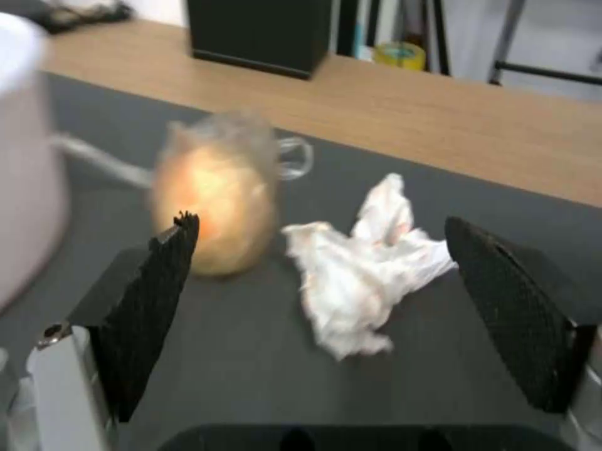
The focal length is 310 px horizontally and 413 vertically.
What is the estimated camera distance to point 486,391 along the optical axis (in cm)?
15.6

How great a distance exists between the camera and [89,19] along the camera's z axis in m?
0.534

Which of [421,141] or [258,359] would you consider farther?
[421,141]

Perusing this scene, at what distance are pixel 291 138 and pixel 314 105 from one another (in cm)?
8.4

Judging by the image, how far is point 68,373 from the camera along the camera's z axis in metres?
0.061

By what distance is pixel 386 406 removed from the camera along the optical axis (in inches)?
5.81

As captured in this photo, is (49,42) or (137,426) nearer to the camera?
(137,426)

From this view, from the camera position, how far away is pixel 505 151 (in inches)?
12.35

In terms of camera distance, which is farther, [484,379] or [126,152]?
[126,152]

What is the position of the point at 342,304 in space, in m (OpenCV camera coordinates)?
(0.021, 0.031, 0.159)

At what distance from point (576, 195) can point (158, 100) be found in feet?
1.401

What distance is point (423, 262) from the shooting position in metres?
0.173

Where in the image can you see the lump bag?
(216, 195)

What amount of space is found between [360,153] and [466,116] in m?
0.163

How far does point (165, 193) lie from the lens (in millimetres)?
186

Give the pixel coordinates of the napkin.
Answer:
[364, 276]

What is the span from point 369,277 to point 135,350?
0.386ft

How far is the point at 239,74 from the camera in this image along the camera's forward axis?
0.420 meters

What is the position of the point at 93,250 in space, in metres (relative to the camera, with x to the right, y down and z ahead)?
(-0.134, 0.012, 0.195)
